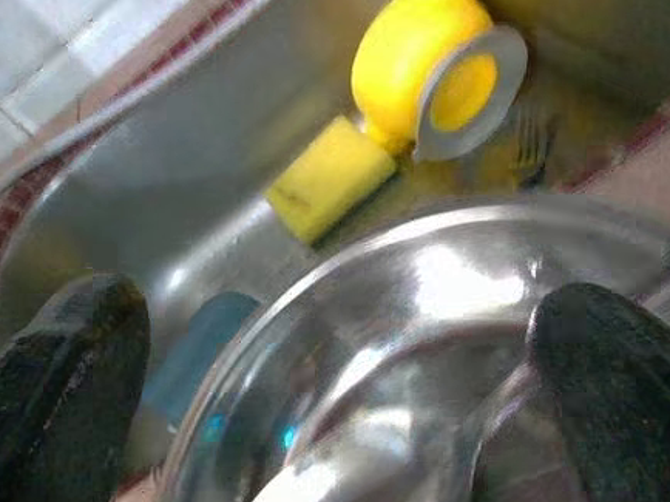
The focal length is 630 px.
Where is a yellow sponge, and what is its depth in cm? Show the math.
Pixel: (343, 167)
Edges: (286, 224), (370, 139)
Span in the image = √((370 − 286)² + (224 − 139)²) = 120 px
Actual span ≈ 8.6 cm
Distance = focal length × actual span / span in the image = 630 × 8.6 / 120 = 45.1 cm
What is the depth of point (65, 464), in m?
0.070
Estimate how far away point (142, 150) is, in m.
0.461
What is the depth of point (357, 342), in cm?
17.5
